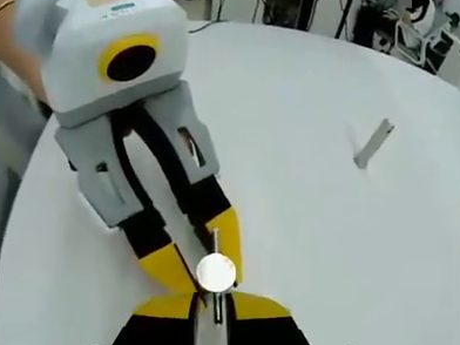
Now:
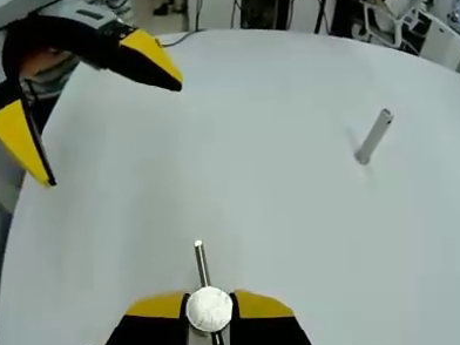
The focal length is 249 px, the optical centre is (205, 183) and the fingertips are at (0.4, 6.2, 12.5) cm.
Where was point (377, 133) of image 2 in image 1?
[377, 141]
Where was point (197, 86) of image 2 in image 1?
[215, 73]
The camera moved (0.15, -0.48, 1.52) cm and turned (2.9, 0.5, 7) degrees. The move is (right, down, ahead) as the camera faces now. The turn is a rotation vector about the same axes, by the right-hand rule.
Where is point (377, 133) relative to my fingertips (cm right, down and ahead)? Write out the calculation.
Match in image 1: (377, 141)
Lens distortion: too large to triangulate
Depth by eye ≈ 18.6 cm
Right of the camera ≈ 15.9 cm
Down from the camera ≈ -4.6 cm
Offset = (right, down, depth) − fingertips = (15.9, -4.6, 18.6) − (0.4, 6.2, 12.5) = (15.5, -10.8, 6.1) cm
If I closed now, would that point be between the fingertips? no
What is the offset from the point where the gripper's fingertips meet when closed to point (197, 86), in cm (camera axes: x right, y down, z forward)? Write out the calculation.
Match in image 1: (215, 73)
Lens distortion: small
Corrected for the turn = (215, 73) rotated by (-2.9, -0.5, -7) degrees = (200, 87)
Parallax in x = 200 − 197 = 3 px, too small to triangulate
Depth by eye ≈ 29.2 cm
Right of the camera ≈ -1.0 cm
Down from the camera ≈ -12.1 cm
Offset = (right, down, depth) − fingertips = (-1.0, -12.1, 29.2) − (0.4, 6.2, 12.5) = (-1.4, -18.3, 16.7) cm
If I closed now, would that point be between the fingertips? no
